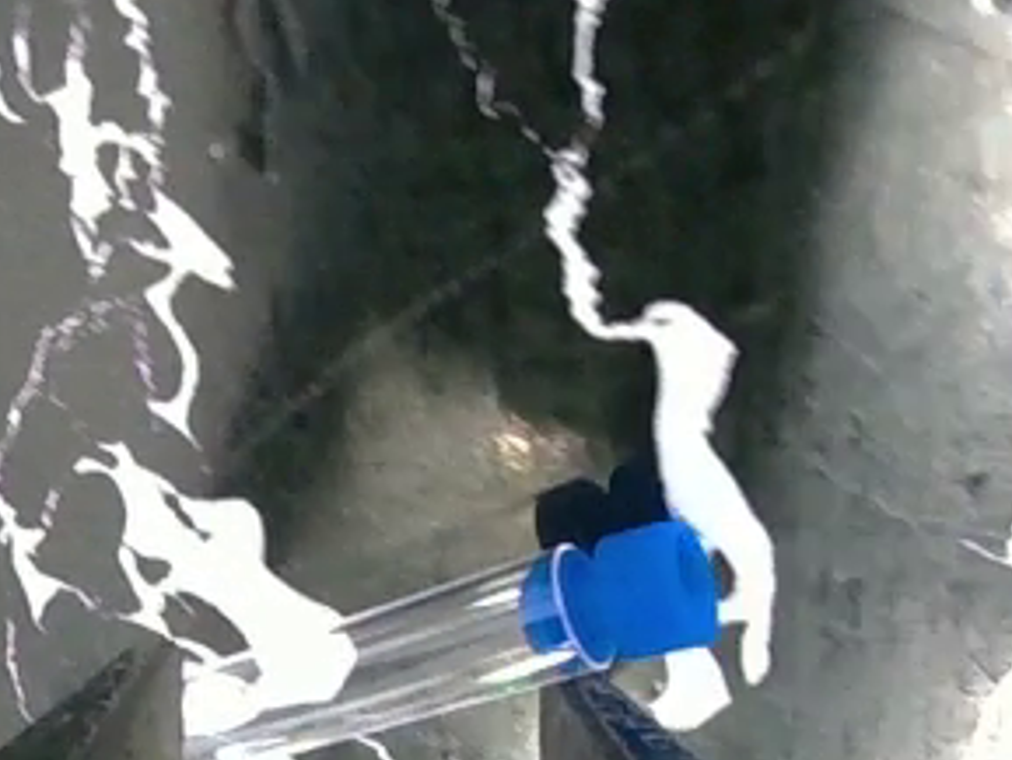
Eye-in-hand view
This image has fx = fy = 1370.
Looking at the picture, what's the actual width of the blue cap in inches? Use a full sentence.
A gripper closing on the blue cap needs an opening of about 0.5 inches.

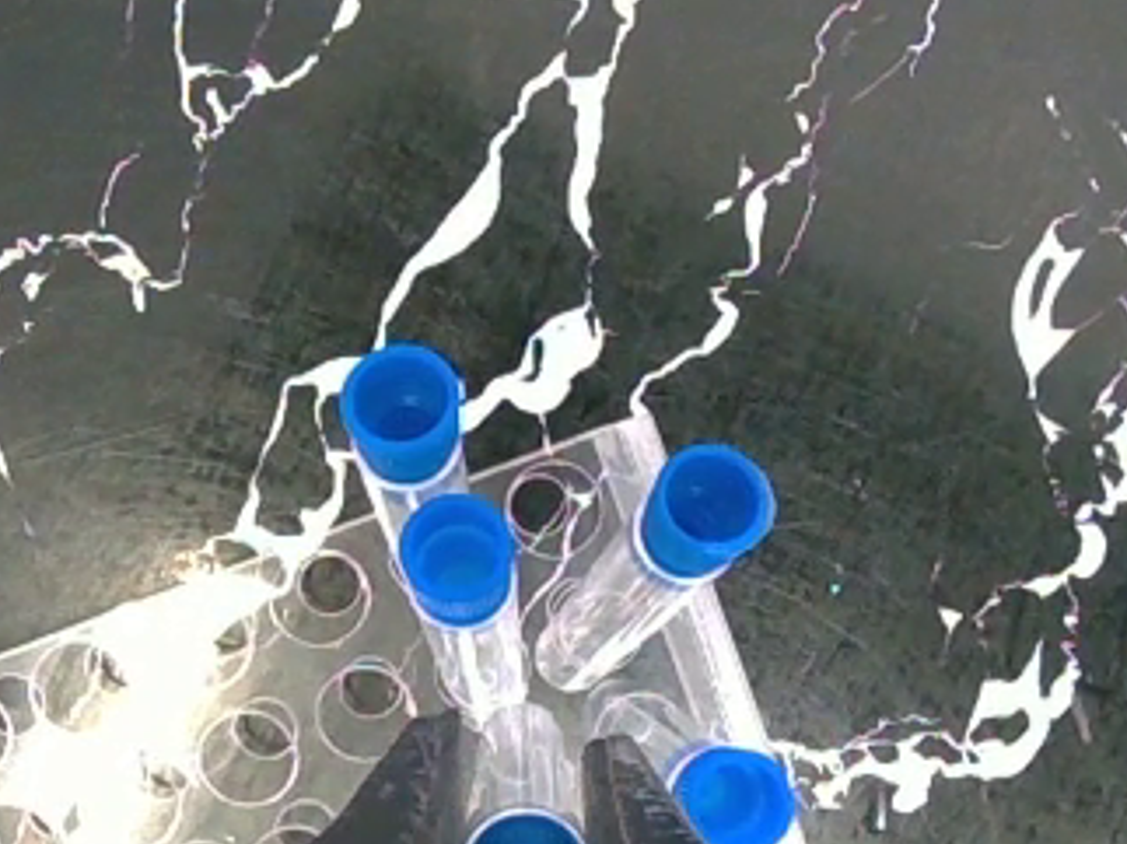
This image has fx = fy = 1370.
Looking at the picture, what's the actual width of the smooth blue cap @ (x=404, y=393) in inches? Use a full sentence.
A gripper closing on the smooth blue cap @ (x=404, y=393) needs an opening of about 0.5 inches.

